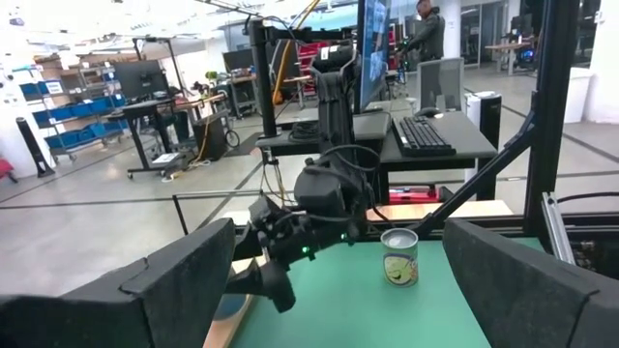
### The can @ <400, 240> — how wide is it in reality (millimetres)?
My estimate is 56 millimetres.

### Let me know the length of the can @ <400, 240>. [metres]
I make the can @ <400, 240> about 0.100 metres.

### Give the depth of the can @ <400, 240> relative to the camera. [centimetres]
55.6 centimetres.

